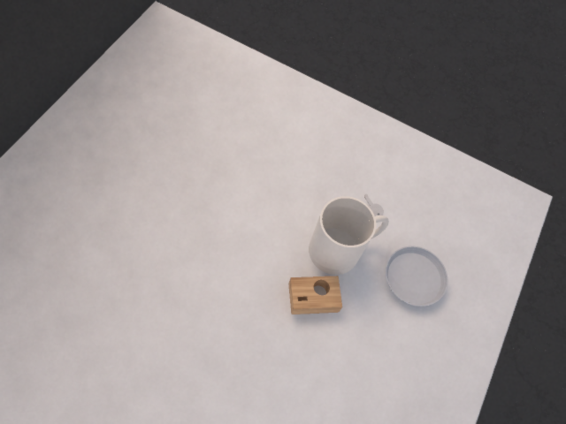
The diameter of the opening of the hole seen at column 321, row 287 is 2.5 centimetres.
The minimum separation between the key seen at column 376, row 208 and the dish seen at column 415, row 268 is 6.9 centimetres.
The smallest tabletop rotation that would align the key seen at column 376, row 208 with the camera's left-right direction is 72°.
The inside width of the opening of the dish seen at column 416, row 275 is 9.9 centimetres.
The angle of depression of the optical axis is 62°.
